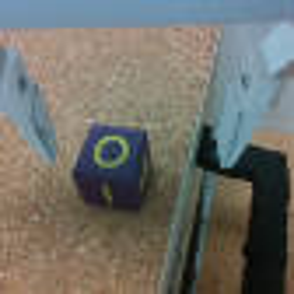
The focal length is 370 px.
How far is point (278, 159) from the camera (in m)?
0.31
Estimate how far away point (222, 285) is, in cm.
40.0
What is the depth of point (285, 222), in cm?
27.4
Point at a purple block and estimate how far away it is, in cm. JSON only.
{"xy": [113, 166], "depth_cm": 19.7}
